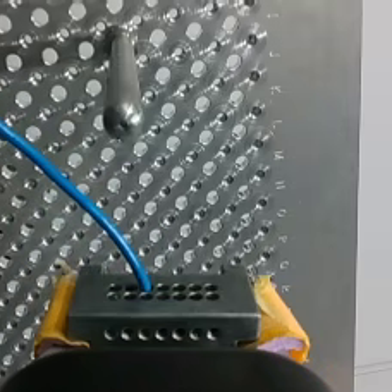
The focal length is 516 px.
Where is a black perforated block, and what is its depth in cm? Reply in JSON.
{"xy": [165, 305], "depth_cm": 11.2}
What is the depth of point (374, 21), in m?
0.91
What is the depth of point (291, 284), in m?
0.36
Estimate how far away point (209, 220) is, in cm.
33.5
